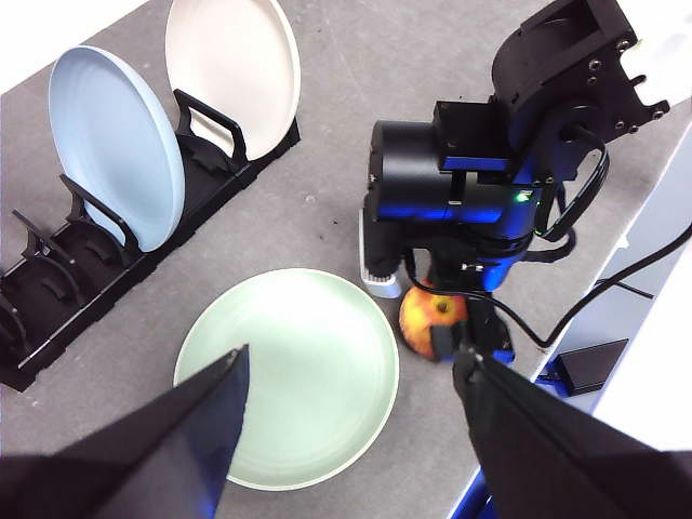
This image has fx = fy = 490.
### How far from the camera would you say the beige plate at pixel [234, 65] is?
Around 55.7 centimeters

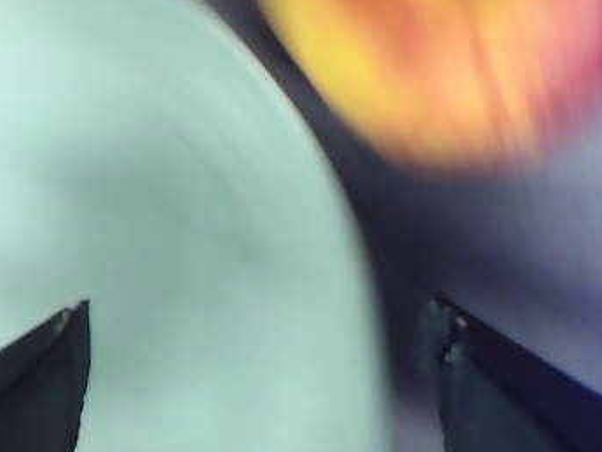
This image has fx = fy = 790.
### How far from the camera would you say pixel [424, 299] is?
Around 18.8 centimeters

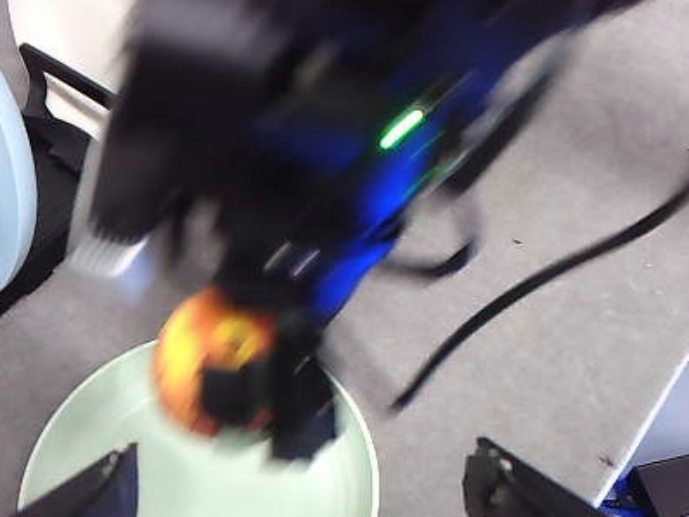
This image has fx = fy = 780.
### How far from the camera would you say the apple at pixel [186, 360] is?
Around 29.7 centimeters

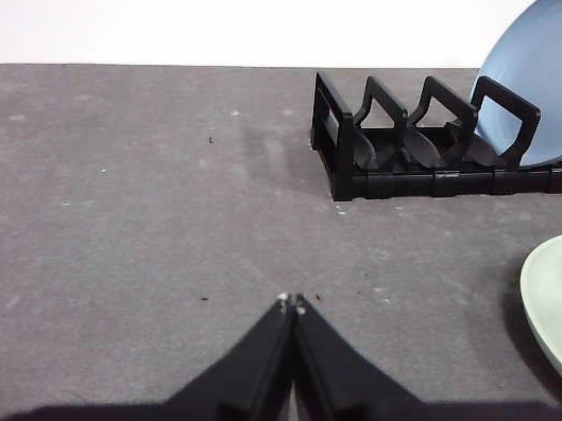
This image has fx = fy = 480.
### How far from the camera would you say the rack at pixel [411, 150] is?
Around 46.4 centimeters

